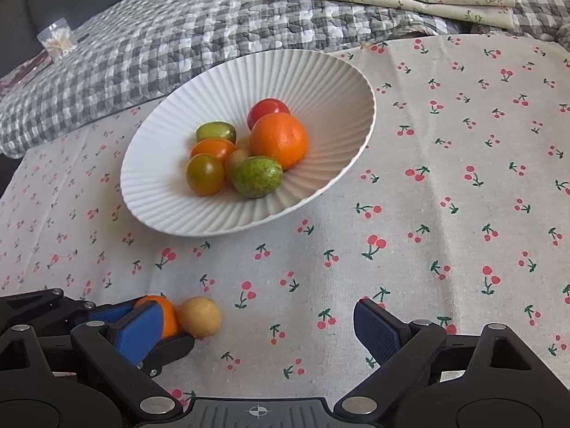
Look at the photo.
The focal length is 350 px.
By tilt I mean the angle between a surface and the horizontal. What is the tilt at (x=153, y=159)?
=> 29°
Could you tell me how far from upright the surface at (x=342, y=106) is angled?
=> 64°
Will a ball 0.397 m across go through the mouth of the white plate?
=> no
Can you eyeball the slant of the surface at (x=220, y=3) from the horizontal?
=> 4°
